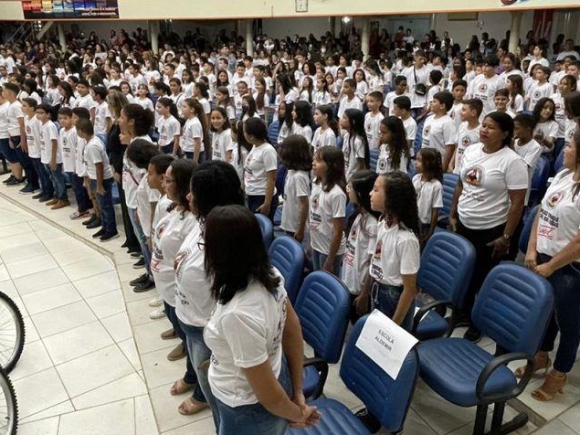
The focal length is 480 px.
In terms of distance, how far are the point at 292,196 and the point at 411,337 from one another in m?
2.04

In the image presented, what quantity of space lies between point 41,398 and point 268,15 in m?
11.6

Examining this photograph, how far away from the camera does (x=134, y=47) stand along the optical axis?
18417mm

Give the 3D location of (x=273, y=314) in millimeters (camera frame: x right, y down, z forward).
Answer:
(-45, 307, 1544)

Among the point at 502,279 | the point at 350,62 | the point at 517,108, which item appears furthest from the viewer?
the point at 350,62

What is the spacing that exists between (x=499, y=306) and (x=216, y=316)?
171cm

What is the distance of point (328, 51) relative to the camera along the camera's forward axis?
13278mm

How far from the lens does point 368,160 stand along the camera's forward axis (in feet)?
16.5

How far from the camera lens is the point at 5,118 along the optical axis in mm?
7199

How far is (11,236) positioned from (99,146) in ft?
5.60

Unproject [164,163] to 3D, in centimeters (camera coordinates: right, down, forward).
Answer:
(-73, -33, 289)

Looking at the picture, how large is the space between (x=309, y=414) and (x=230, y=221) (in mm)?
742

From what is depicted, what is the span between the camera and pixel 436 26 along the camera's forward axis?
1532 cm

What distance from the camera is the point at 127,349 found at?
3667mm

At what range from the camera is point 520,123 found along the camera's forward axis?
12.5 ft

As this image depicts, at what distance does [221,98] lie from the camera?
257 inches

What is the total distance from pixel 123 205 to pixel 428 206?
3199 millimetres

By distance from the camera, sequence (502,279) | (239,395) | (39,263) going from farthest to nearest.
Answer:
(39,263) > (502,279) > (239,395)

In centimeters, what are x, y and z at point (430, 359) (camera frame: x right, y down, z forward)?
(76, 75, 251)

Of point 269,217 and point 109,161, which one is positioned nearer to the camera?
point 269,217

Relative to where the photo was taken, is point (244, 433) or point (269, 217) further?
point (269, 217)

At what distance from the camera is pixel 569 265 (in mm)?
2573

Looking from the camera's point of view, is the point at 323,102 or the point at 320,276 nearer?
the point at 320,276
